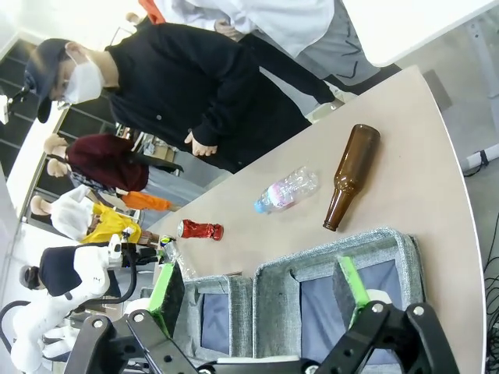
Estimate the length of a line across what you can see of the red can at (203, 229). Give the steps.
Physical span ≈ 13.3 cm
Endpoints: (178, 228), (223, 231)
Span in the image = √((223 − 178)² + (231 − 228)²) = 45 px
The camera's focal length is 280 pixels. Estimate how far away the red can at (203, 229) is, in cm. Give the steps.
Distance = focal length × physical span / span in the image = 280 × 13.3 / 45 = 82.8 cm
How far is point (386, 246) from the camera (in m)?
0.39
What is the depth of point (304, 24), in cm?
79.9
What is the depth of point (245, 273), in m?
0.69
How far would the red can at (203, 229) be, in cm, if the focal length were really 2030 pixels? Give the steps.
Distance = focal length × physical span / span in the image = 2030 × 13.3 / 45 = 600.0 cm
